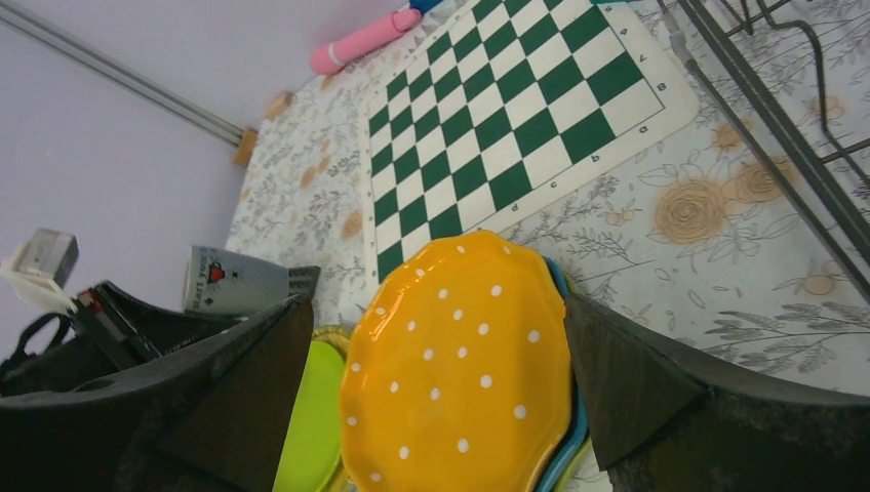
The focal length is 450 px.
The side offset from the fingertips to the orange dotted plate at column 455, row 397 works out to 0.011 metres right.
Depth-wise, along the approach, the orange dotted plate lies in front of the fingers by 0.030 metres.
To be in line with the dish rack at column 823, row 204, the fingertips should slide 0.204 metres right.
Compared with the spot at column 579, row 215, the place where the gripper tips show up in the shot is lower.
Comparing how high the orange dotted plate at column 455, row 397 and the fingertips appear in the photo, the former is lower.
